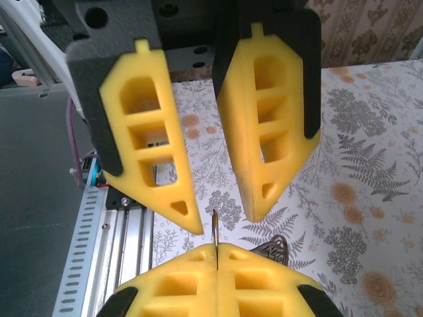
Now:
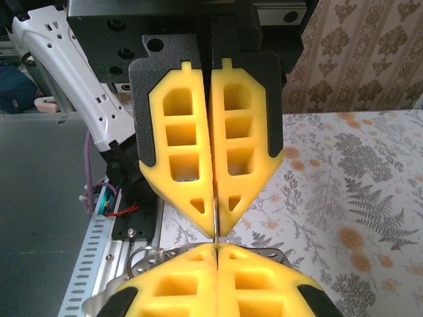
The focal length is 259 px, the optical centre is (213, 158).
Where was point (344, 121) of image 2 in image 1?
[337, 76]
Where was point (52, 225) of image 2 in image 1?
[45, 200]
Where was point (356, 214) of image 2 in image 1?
[349, 170]
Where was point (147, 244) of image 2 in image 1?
[142, 211]
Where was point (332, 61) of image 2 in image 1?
[324, 12]
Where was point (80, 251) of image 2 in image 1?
[76, 223]
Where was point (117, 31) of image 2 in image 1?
moved
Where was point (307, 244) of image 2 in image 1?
[300, 201]
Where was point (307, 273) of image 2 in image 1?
[300, 229]
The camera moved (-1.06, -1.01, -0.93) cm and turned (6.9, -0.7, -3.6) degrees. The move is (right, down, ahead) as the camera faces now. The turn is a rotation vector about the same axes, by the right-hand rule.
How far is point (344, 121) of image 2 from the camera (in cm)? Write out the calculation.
In image 1: (337, 76)
Lens distortion: small
Without the rotation = (337, 76) rotated by (-6.9, 0.7, 3.6) degrees = (341, 117)
Shift in y = 117 − 121 = -4 px, too small to triangulate
Depth ≈ 65.5 cm
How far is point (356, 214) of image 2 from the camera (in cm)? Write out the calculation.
In image 1: (349, 170)
Lens distortion: small
Without the rotation = (349, 170) rotated by (-6.9, 0.7, 3.6) degrees = (353, 211)
Shift in x = 353 − 356 = -3 px, too small to triangulate
Depth ≈ 46.1 cm
